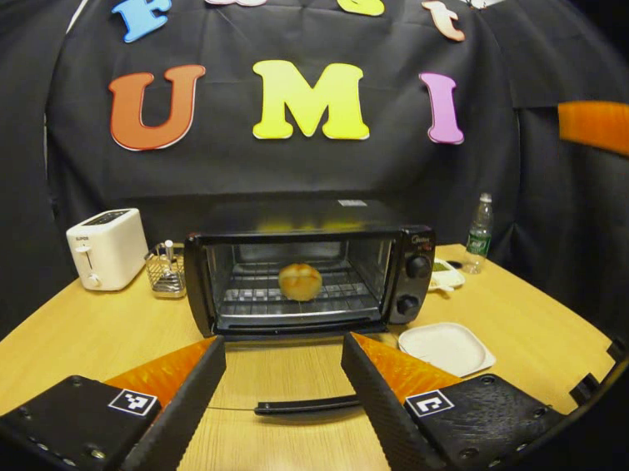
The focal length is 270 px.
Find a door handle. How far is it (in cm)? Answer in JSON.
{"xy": [305, 405], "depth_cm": 21.8}
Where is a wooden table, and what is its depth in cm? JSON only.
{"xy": [93, 336], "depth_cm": 30.8}
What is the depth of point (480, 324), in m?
0.332
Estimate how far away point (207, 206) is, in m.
0.682
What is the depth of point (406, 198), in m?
0.734
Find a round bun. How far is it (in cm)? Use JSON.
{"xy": [302, 282], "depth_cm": 37.3}
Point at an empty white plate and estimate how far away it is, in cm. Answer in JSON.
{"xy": [446, 348], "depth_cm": 29.4}
